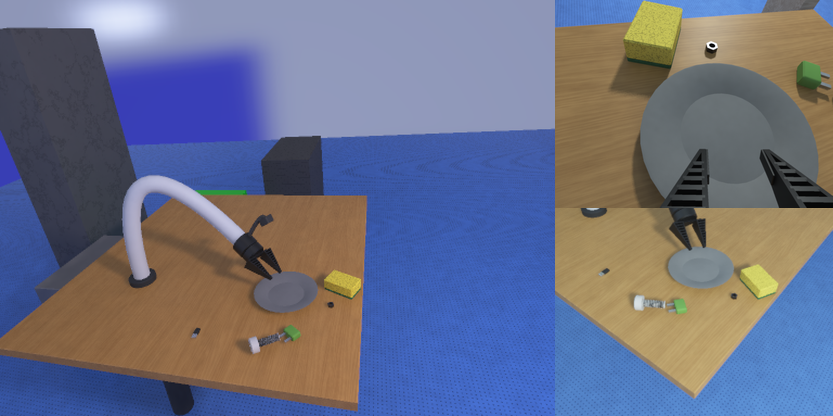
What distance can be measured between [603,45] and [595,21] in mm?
1226

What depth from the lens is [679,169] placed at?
0.568 ft

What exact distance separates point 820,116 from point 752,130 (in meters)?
0.106

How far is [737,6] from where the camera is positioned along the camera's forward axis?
1.601 metres

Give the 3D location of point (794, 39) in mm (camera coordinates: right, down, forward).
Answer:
(184, -118, 333)

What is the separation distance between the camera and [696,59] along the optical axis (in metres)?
0.270

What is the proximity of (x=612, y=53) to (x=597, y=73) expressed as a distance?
40 mm

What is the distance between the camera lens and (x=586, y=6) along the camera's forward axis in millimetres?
1312

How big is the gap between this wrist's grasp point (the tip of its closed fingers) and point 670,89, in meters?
0.108

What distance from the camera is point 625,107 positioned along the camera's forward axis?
8.33 inches

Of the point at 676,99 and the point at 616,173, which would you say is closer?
the point at 616,173

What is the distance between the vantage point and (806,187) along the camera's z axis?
10.5 cm

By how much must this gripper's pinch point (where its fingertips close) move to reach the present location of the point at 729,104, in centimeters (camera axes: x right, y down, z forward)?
(1.3, -3.9, 8.1)

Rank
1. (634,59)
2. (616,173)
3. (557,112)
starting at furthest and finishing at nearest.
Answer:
1. (634,59)
2. (557,112)
3. (616,173)

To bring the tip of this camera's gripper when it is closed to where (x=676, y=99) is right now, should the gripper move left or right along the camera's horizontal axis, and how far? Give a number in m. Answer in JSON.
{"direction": "left", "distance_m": 0.053}

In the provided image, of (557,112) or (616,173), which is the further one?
(557,112)

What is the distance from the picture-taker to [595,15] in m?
1.273

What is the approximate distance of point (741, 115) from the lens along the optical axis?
22.4 cm

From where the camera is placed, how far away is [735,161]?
192mm

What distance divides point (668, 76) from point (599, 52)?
0.102 meters

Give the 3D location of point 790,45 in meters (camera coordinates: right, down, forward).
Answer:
(0.170, -0.103, 0.321)

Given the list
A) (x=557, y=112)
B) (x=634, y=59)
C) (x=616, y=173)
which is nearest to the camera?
(x=616, y=173)

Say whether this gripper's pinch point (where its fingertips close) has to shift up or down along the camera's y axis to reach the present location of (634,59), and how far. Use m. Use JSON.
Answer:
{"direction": "up", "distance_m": 0.100}

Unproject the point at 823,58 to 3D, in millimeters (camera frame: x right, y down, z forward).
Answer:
(224, -79, 314)

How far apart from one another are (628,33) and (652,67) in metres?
0.050

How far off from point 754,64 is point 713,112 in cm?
11.6

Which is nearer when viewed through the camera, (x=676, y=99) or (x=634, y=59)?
(x=676, y=99)
